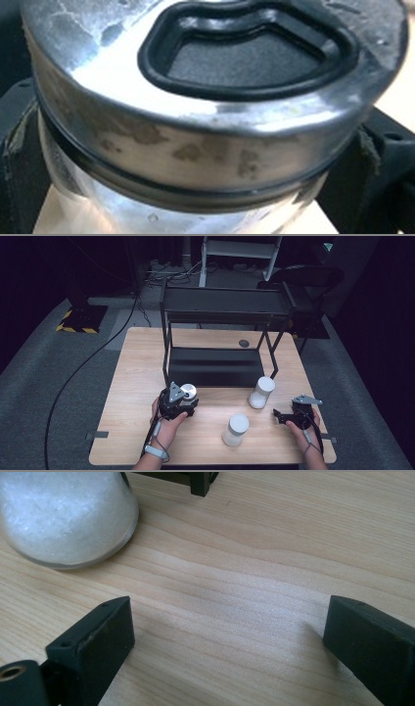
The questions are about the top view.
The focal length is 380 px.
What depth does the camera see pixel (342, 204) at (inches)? 3.7 in
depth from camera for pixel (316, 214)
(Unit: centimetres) 18.8 cm
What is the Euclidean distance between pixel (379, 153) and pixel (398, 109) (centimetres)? 17.0 cm
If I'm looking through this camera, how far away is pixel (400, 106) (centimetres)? 23.9 cm
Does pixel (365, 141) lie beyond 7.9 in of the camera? No
